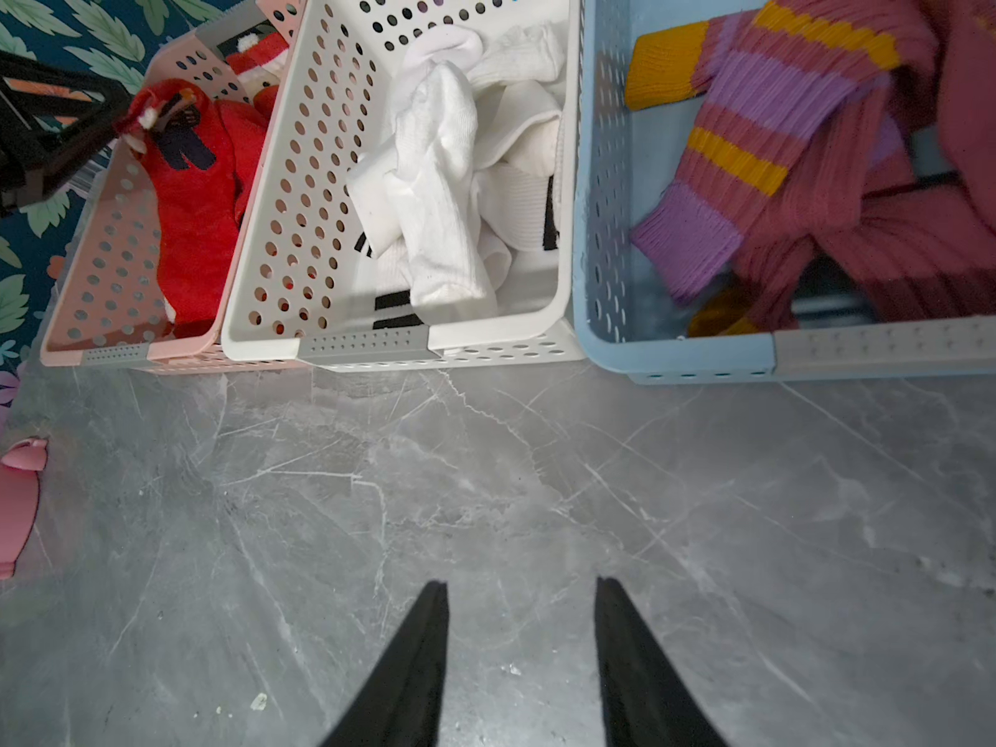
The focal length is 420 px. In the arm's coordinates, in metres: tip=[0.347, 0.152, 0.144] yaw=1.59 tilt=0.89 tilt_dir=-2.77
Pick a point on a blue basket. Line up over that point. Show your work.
Blue basket: at (749, 359)
Spot straight below the gripper: (616, 564)
Error right in the image ≈ 0.062 m
Error up in the image ≈ 0.064 m
Image right, in the arm's axes = (cos(yaw), sin(yaw)) = (cos(1.59), sin(1.59)) = (-0.019, 1.000)
Image up, in the arm's axes = (-sin(yaw), cos(yaw)) = (-1.000, -0.019)
Move = error right × image right + error up × image up = 0.062 × (-0.019, 1.000) + 0.064 × (-1.000, -0.019) = (-0.065, 0.061) m
New position = tip + move = (0.347, 0.152) + (-0.065, 0.061) = (0.282, 0.213) m
Distance to move = √((-0.065)² + 0.061²) = 0.089 m
Already lined up (within 0.02 m)? 0.089 ≥ 0.02, so no
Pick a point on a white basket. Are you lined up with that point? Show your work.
White basket: at (300, 302)
Spot straight below the gripper: (616, 564)
Error right in the image ≈ -0.194 m
Error up in the image ≈ 0.151 m
Image right, in the arm's axes = (cos(yaw), sin(yaw)) = (cos(1.59), sin(1.59)) = (-0.019, 1.000)
Image up, in the arm's axes = (-sin(yaw), cos(yaw)) = (-1.000, -0.019)
Move = error right × image right + error up × image up = -0.194 × (-0.019, 1.000) + 0.151 × (-1.000, -0.019) = (-0.147, -0.197) m
New position = tip + move = (0.347, 0.152) + (-0.147, -0.197) = (0.200, -0.045) m
Distance to move = √((-0.147)² + (-0.197)²) = 0.246 m
Lined up (within 0.02 m)? 0.246 ≥ 0.02, so no
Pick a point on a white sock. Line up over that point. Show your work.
White sock: at (429, 180)
Spot straight below the gripper: (616, 564)
Error right in the image ≈ -0.067 m
Error up in the image ≈ 0.173 m
Image right, in the arm's axes = (cos(yaw), sin(yaw)) = (cos(1.59), sin(1.59)) = (-0.019, 1.000)
Image up, in the arm's axes = (-sin(yaw), cos(yaw)) = (-1.000, -0.019)
Move = error right × image right + error up × image up = -0.067 × (-0.019, 1.000) + 0.173 × (-1.000, -0.019) = (-0.172, -0.070) m
New position = tip + move = (0.347, 0.152) + (-0.172, -0.070) = (0.175, 0.082) m
Distance to move = √((-0.172)² + (-0.070)²) = 0.186 m
Already lined up (within 0.02 m)? 0.186 ≥ 0.02, so no
